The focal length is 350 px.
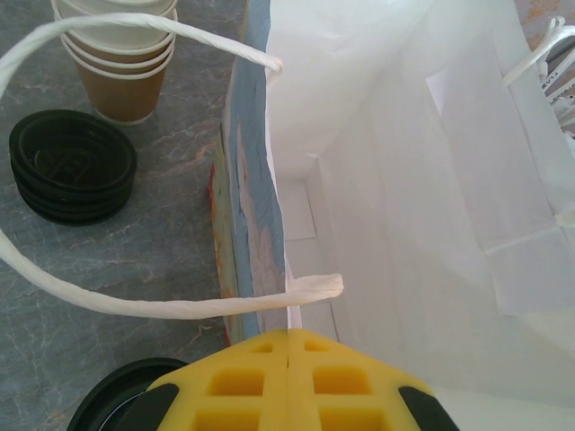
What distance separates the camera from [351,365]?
0.071 meters

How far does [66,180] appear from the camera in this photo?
0.277 m

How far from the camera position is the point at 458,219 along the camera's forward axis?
0.195 metres

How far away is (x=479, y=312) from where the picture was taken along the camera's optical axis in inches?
7.23

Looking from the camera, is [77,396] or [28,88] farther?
[28,88]

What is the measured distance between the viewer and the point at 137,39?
253 millimetres

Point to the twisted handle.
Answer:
(135, 305)

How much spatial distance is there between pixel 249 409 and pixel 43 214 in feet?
0.973

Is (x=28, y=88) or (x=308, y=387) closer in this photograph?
(x=308, y=387)

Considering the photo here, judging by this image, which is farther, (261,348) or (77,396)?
(77,396)

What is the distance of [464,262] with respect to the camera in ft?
0.629

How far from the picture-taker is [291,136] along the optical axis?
0.984 ft

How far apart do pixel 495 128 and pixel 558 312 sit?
0.291 ft

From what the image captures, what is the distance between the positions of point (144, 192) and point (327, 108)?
199 mm

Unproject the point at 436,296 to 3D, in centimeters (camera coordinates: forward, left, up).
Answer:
(21.1, -9.2, -4.8)

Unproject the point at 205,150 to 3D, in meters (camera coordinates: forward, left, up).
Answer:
(0.388, 0.086, 0.073)

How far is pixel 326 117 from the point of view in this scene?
0.918 feet

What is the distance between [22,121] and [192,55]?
21.6cm
